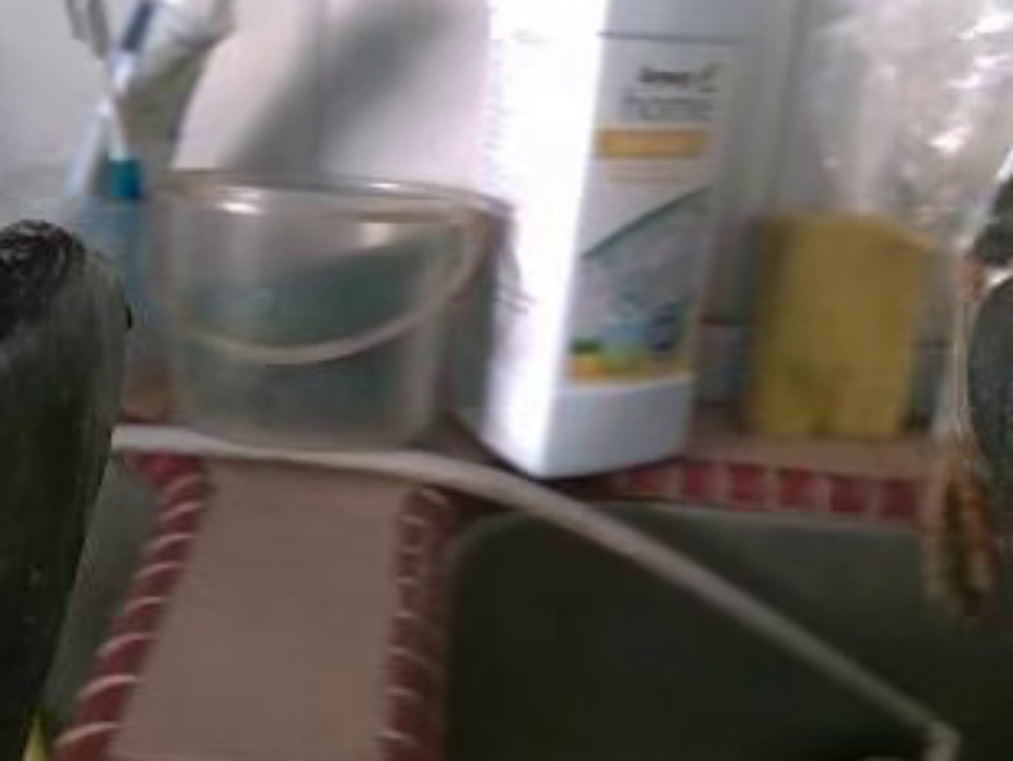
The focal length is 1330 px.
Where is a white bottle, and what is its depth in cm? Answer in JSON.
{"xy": [617, 4], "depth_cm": 43.9}
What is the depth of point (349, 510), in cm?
44.3
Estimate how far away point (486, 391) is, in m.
0.493
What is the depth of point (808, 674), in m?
0.501
